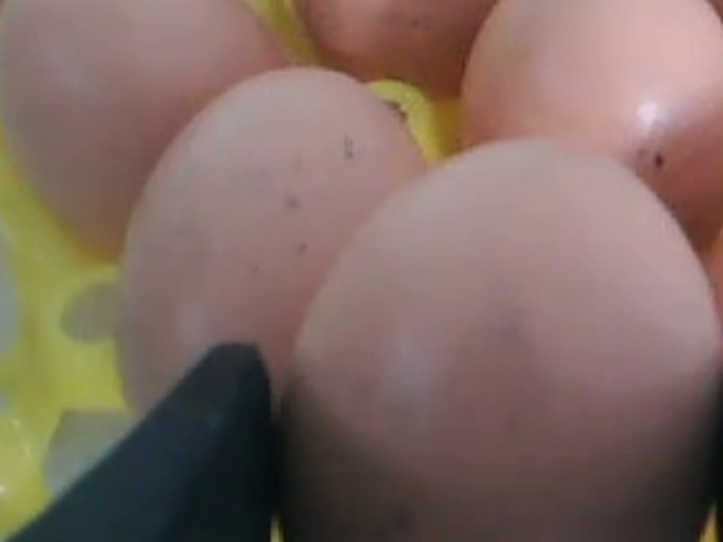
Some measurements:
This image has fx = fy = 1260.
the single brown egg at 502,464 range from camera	10.1 centimeters.
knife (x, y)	Not visible.
